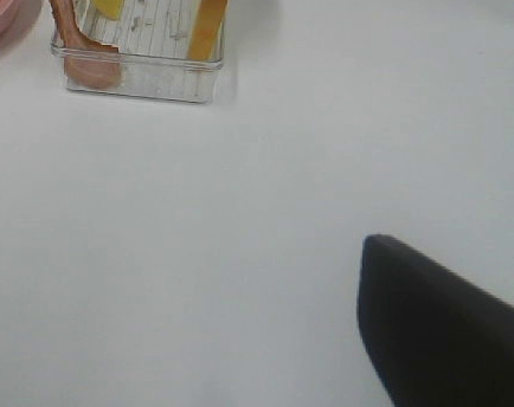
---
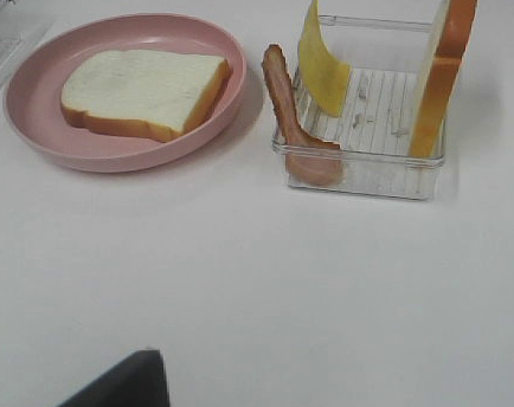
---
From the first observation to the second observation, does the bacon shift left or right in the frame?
Right.
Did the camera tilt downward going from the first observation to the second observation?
No.
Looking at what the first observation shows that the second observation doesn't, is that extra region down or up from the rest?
Down.
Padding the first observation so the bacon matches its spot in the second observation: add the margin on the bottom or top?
Top.
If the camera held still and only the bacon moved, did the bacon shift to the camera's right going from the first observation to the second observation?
Yes.
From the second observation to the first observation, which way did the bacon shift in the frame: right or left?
Left.
